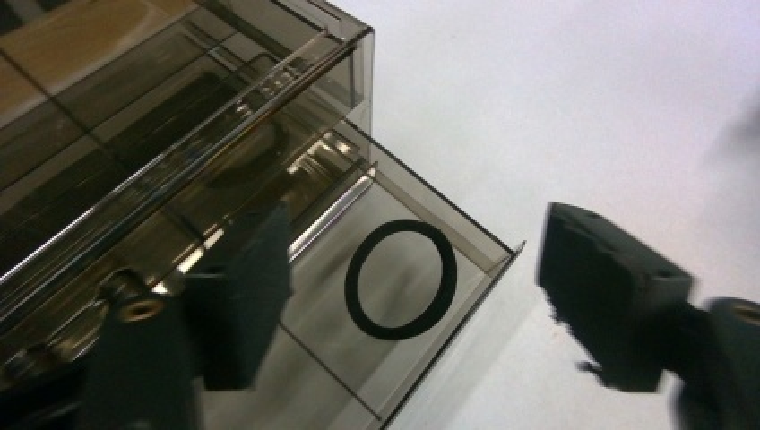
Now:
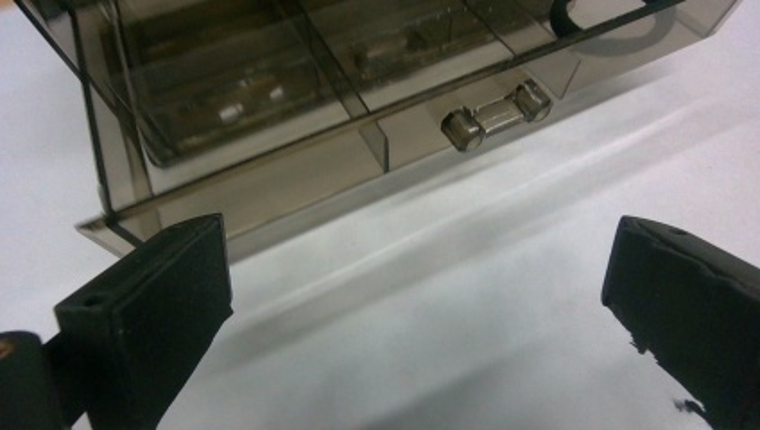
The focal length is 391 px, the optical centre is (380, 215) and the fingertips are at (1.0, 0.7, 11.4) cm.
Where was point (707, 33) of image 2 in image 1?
[498, 272]
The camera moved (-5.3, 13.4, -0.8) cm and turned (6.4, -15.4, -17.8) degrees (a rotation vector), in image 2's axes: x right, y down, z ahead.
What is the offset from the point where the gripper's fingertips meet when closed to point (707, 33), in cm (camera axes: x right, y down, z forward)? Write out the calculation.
In image 1: (498, 272)
Lens distortion: small
Without the rotation = (498, 272) rotated by (-6.4, 15.4, 17.8) degrees = (594, 384)
Disparity in y = 384 - 33 = 351 px
Pixels from centre = 384 - 215 = 169 px
Depth = (focal length * move down - pixels from centre * move ahead) / disparity = (391 * 13.4 - 169 * (-0.8)) / 351 = (5239.4 - (-135.2)) / 351 = 5374.6 / 351 = 15.3 cm
Right of the camera = (x - centre x) * depth / focal length = (707 - 380) * 15.3 / 391 = 12.8 cm
Down from the camera = (y - centre y) * depth / focal length = (33 - 215) * 15.3 / 391 = -7.1 cm
From the fingertips = (right, down, depth) - fingertips = (12.8, -7.1, 15.3) - (1.0, 0.7, 11.4) = (11.8, -7.8, 3.9) cm
Between the fingers? no
